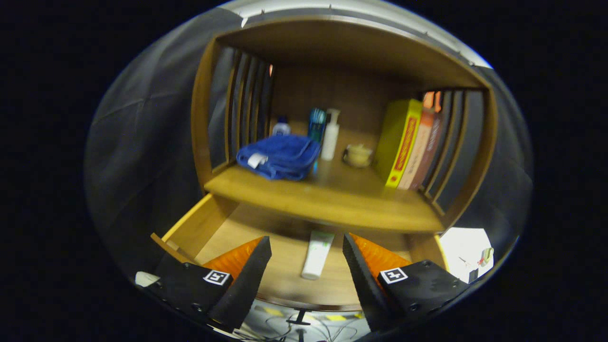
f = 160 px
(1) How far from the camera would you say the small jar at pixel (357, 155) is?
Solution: 46.8cm, roughly.
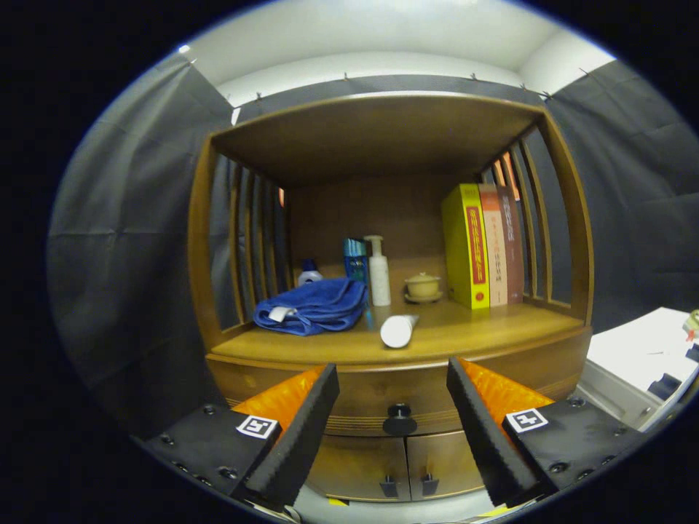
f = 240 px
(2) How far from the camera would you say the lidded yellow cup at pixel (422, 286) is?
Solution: 50.7cm, roughly.
